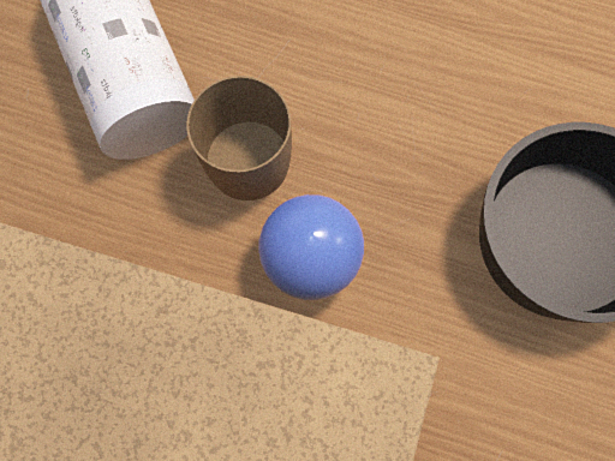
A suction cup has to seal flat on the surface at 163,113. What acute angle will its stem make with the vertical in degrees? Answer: 90
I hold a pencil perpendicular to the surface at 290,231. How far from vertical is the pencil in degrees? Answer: 23
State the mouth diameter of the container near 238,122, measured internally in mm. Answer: 55
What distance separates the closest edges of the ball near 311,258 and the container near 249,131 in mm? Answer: 16
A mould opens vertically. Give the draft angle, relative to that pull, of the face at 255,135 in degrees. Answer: 90
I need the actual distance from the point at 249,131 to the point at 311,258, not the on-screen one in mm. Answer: 115
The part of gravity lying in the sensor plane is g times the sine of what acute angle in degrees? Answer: 15
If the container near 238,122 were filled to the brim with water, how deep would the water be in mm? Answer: 55
